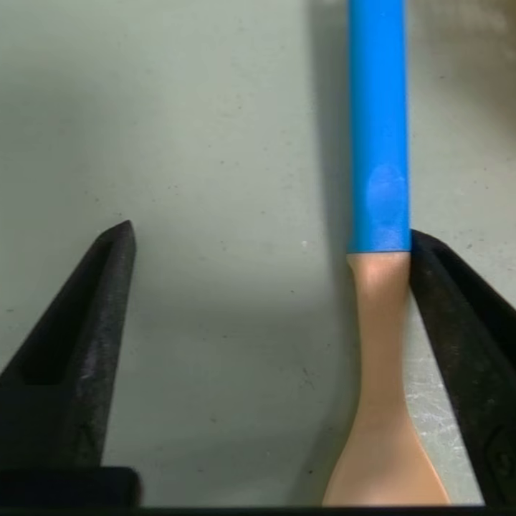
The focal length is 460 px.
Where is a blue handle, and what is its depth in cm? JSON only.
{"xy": [378, 180], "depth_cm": 11.1}
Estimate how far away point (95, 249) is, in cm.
10.2
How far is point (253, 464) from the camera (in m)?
0.119
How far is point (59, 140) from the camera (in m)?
0.122
